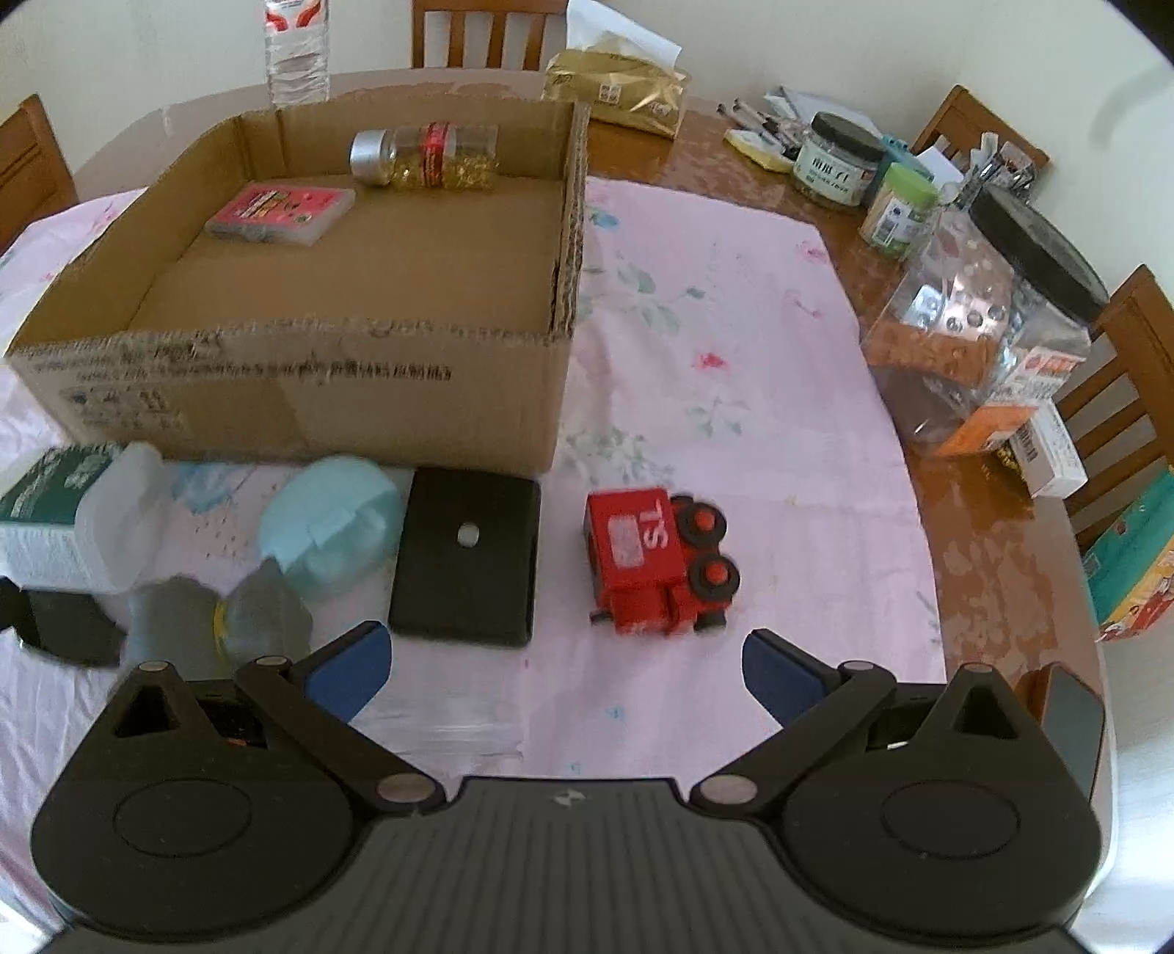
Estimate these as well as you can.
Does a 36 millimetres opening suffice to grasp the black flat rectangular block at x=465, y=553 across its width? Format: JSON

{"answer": false}

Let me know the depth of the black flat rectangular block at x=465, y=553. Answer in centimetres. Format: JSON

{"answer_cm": 19.4}

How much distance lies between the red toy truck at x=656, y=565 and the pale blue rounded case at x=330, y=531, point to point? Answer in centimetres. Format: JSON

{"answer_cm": 11.2}

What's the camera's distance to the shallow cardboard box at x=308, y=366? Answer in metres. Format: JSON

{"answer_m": 0.157}

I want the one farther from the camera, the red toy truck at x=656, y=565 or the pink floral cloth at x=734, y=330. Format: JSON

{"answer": "pink floral cloth"}

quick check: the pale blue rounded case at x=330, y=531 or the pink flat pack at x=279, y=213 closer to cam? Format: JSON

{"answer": "pale blue rounded case"}

